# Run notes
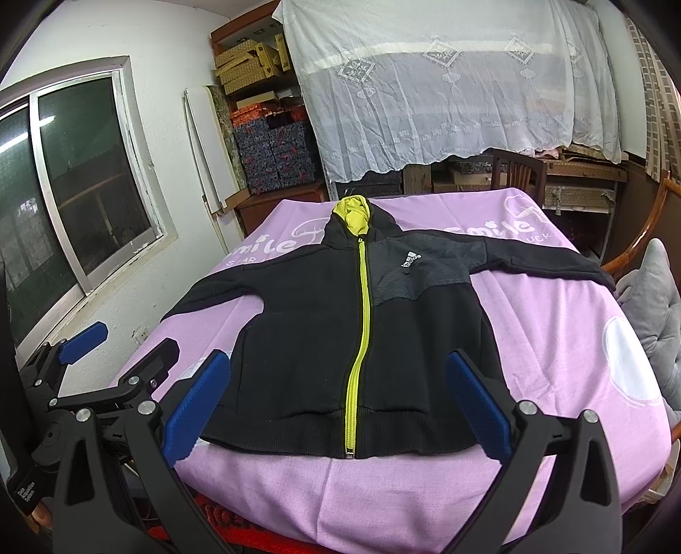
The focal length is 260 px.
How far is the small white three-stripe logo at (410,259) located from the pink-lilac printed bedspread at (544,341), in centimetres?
26.4 cm

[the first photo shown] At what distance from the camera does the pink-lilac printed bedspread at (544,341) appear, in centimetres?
25.1 cm

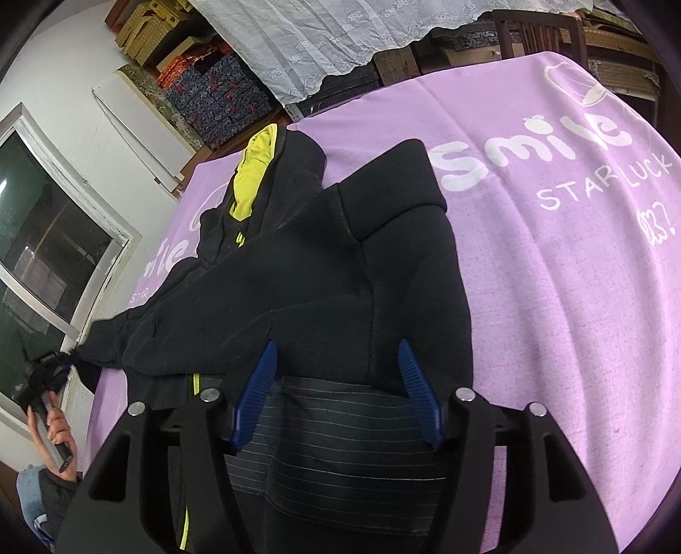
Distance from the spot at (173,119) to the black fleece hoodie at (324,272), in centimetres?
153.4 cm

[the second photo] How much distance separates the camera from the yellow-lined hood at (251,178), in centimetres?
29.9 cm

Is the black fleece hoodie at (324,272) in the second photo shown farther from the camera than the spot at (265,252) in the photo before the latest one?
No

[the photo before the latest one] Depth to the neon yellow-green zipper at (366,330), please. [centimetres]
33.8 cm

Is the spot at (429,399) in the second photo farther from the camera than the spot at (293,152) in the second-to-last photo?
No

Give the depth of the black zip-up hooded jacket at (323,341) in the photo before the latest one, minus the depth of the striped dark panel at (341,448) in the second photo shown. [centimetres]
22.9 cm

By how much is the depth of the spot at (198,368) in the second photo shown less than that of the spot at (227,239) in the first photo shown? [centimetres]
140.2 cm

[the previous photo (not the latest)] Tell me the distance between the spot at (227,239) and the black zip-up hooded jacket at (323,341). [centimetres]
145.2 cm

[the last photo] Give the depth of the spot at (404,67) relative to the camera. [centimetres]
72.8 cm

